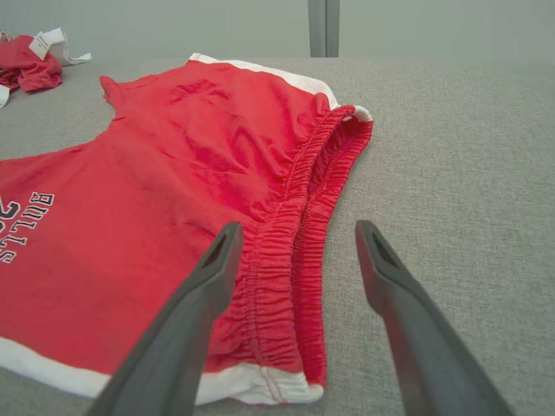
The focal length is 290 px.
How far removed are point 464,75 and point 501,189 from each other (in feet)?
0.605

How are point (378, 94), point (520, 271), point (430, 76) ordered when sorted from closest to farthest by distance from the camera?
1. point (520, 271)
2. point (378, 94)
3. point (430, 76)

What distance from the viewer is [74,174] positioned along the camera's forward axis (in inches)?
8.77

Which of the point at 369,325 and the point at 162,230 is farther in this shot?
the point at 162,230

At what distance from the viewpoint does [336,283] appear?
149 millimetres

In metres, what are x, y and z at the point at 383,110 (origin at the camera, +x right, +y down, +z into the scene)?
(0.094, -0.086, 0.245)

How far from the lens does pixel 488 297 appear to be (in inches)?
5.28

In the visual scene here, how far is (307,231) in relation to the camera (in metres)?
0.156

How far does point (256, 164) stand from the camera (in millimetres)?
188

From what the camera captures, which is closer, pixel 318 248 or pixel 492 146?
pixel 318 248

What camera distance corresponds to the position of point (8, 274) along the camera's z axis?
0.181 meters

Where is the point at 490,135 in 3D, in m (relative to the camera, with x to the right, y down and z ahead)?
(0.165, -0.056, 0.210)

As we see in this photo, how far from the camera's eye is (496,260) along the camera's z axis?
144mm

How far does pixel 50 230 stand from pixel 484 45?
783 mm

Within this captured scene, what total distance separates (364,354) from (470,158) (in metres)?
0.157

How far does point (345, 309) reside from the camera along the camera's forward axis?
14.1cm

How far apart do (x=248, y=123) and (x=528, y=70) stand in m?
0.333

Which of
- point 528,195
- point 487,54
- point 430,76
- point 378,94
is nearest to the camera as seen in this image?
point 528,195

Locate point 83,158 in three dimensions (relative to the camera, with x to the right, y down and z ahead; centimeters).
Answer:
(-15.6, -4.0, 23.1)

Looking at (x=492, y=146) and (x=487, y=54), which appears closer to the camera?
(x=492, y=146)

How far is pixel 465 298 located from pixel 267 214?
10.8 cm

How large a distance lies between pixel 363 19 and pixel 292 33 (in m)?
0.156

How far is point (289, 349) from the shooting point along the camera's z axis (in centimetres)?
10.1
